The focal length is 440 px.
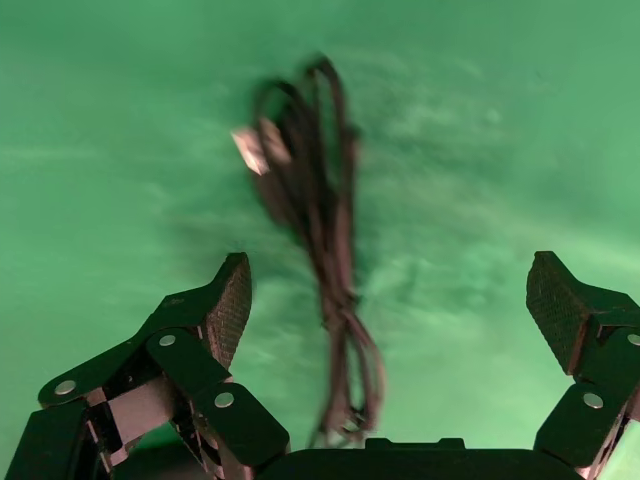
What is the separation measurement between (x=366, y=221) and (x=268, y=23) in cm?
7.2

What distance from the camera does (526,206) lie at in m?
0.16

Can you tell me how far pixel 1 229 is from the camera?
0.15 metres

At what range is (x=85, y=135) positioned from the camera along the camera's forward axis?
14.6 centimetres

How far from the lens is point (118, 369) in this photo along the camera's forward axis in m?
0.10

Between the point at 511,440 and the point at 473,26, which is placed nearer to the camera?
the point at 473,26

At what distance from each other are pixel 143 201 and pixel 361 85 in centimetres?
8.3

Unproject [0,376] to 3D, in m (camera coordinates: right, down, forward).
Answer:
(-0.119, 0.051, 0.174)

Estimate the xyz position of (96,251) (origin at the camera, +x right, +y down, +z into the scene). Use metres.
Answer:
(-0.077, 0.004, 0.159)

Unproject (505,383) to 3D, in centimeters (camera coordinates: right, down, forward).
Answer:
(8.4, 6.5, 18.9)

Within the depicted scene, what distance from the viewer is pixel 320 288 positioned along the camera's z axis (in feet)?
0.55

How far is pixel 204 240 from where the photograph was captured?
16.1cm

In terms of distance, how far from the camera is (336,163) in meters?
0.15

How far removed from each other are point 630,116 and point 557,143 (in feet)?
0.10

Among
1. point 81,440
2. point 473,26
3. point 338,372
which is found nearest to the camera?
point 81,440

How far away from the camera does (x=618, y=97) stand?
148 millimetres

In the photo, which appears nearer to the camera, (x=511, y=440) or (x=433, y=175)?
(x=433, y=175)

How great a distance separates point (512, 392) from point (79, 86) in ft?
0.67

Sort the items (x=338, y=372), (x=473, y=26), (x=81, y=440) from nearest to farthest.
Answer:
1. (x=81, y=440)
2. (x=473, y=26)
3. (x=338, y=372)

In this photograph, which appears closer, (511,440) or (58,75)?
(58,75)

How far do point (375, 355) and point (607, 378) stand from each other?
0.10 metres

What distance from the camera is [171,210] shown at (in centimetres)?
15.6
